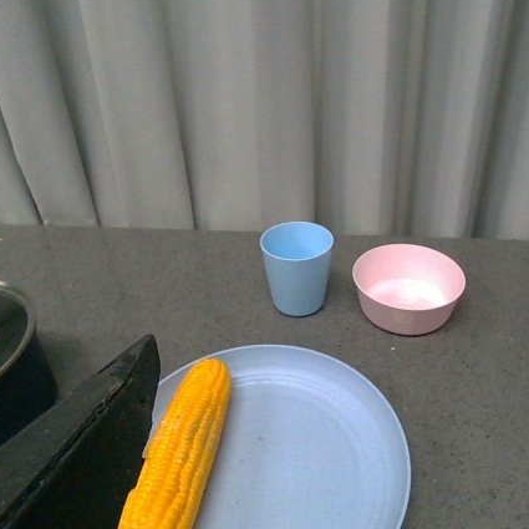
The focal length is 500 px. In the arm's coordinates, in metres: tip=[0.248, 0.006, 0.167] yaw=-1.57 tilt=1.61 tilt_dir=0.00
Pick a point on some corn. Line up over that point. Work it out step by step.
Corn: pixel (181, 442)
Where the gripper would land: below the picture
Offset right in the picture ≈ -0.106 m
Offset up in the picture ≈ 0.161 m
Picture right, in the arm's axes = (cos(yaw), sin(yaw)) = (cos(-1.57), sin(-1.57)) = (0.001, -1.000)
Picture up, in the arm's axes = (-sin(yaw), cos(yaw)) = (1.000, 0.001)
Move = offset right × picture right + offset up × picture up = -0.106 × (0.001, -1.000) + 0.161 × (1.000, 0.001) = (0.161, 0.106) m
Target = tip + move = (0.248, 0.006) + (0.161, 0.106) = (0.409, 0.112) m
Distance to move = √(0.161² + 0.106²) = 0.193 m
Lined up to begin with (within 0.02 m)? 0.193 ≥ 0.02, so no
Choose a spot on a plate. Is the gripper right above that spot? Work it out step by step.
Plate: pixel (299, 442)
Where the gripper would land: below the picture
Offset right in the picture ≈ -0.026 m
Offset up in the picture ≈ 0.196 m
Picture right, in the arm's axes = (cos(yaw), sin(yaw)) = (cos(-1.57), sin(-1.57)) = (0.001, -1.000)
Picture up, in the arm's axes = (-sin(yaw), cos(yaw)) = (1.000, 0.001)
Move = offset right × picture right + offset up × picture up = -0.026 × (0.001, -1.000) + 0.196 × (1.000, 0.001) = (0.196, 0.026) m
Target = tip + move = (0.248, 0.006) + (0.196, 0.026) = (0.444, 0.032) m
Distance to move = √(0.196² + 0.026²) = 0.198 m
Lined up (within 0.02 m)? 0.198 ≥ 0.02, so no
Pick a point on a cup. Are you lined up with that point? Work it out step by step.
Cup: pixel (295, 265)
Where the gripper would land: below the picture
Offset right in the picture ≈ -0.031 m
Offset up in the picture ≈ 0.346 m
Picture right, in the arm's axes = (cos(yaw), sin(yaw)) = (cos(-1.57), sin(-1.57)) = (0.001, -1.000)
Picture up, in the arm's axes = (-sin(yaw), cos(yaw)) = (1.000, 0.001)
Move = offset right × picture right + offset up × picture up = -0.031 × (0.001, -1.000) + 0.346 × (1.000, 0.001) = (0.346, 0.031) m
Target = tip + move = (0.248, 0.006) + (0.346, 0.031) = (0.594, 0.037) m
Distance to move = √(0.346² + 0.031²) = 0.347 m
Lined up (within 0.02 m)? 0.347 ≥ 0.02, so no
